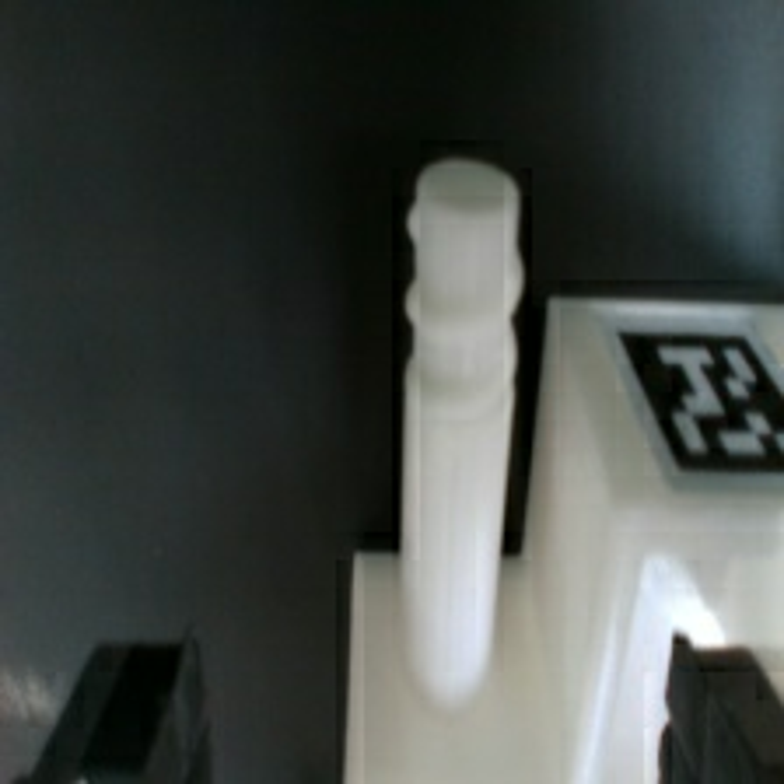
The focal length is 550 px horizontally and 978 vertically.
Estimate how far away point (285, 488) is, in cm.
9.9
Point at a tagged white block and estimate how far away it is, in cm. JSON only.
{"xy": [666, 404], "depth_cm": 7.6}
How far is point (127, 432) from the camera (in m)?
0.096
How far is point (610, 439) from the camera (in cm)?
7.2
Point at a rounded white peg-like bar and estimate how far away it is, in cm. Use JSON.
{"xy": [467, 386], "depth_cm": 7.1}
